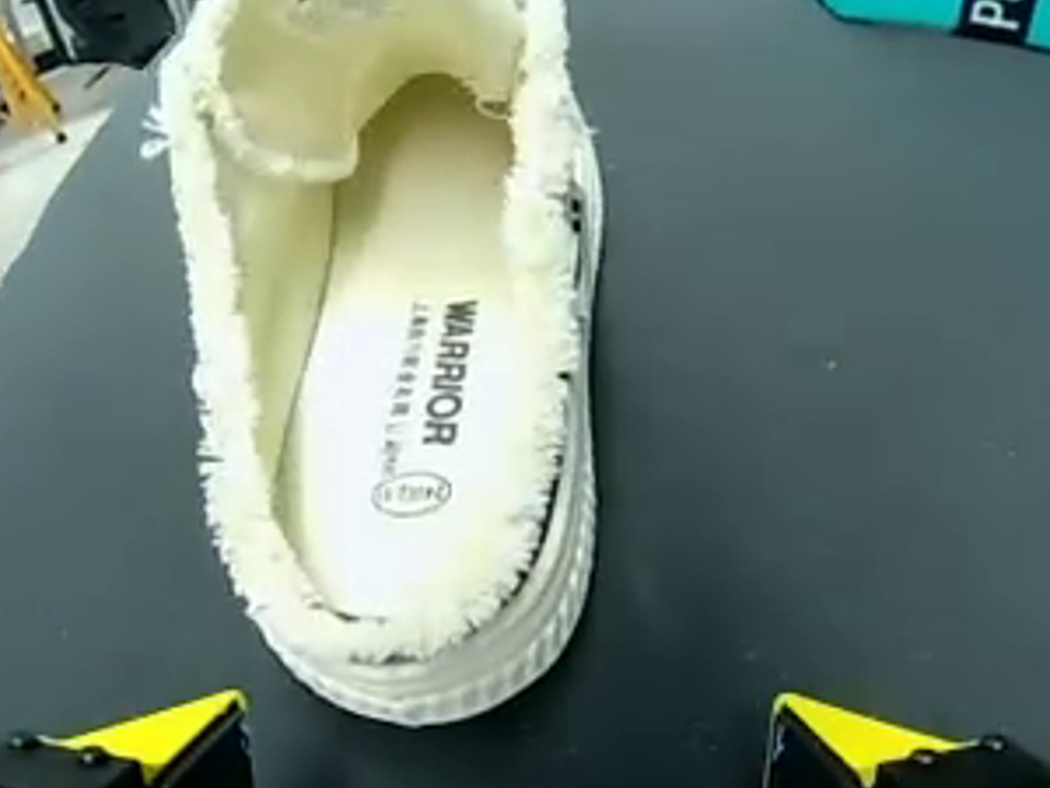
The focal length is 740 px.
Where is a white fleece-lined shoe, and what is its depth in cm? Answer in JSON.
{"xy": [386, 169], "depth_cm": 20.7}
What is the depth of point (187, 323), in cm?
24.3
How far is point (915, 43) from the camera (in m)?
0.343
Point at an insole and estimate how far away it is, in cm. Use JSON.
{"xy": [400, 467], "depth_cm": 15.9}
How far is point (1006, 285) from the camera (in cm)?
21.3
